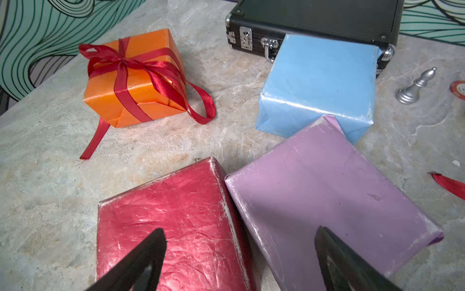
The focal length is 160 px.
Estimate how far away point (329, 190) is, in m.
0.156
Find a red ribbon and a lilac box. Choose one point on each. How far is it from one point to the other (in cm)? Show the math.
Red ribbon: at (160, 70), depth ≈ 24.9 cm
Lilac box: at (312, 184), depth ≈ 16.0 cm
Offset in the image plane ≈ 23.7 cm
Depth offset = 24.9 - 16.0 = 8.9 cm
Straight-line distance = √(offset in the image plane² + depth offset²) = √(23.7² + 8.9²) = 25.3 cm
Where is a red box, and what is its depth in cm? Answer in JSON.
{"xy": [183, 203], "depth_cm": 16.6}
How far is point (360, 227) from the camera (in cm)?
14.1
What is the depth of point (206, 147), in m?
0.280
